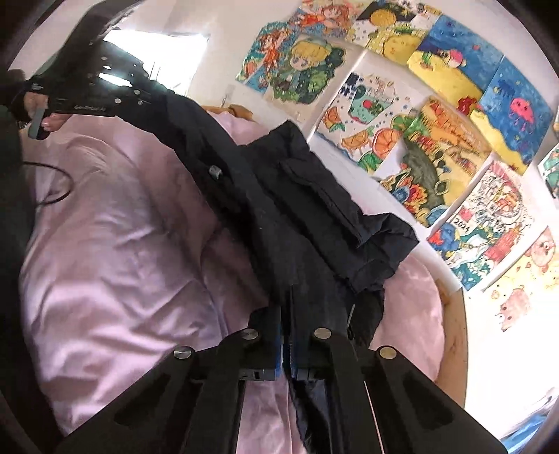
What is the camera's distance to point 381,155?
1.970 ft

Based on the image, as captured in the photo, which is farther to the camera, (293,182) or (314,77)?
(314,77)

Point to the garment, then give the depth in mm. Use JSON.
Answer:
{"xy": [297, 217], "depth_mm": 439}

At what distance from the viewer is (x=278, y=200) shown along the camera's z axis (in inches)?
18.02

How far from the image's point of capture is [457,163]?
446 millimetres

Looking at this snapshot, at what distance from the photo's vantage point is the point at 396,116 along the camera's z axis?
521 mm

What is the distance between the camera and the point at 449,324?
431 millimetres

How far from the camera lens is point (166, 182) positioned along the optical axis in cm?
35.7

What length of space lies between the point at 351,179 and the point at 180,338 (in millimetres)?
685

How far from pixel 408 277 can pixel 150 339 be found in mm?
571

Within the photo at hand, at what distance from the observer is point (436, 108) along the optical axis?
0.425 meters

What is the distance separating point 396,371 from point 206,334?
0.775ft

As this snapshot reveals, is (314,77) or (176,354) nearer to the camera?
(176,354)

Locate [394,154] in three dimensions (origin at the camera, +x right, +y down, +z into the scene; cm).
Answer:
(36.1, -26.1, 57.2)

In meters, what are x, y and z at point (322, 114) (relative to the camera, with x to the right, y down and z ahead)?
(0.148, -0.434, 0.659)

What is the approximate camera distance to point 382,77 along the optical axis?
488 mm

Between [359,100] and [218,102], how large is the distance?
748mm

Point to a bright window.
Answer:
[157,52]

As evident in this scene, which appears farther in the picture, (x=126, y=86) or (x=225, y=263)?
(x=225, y=263)
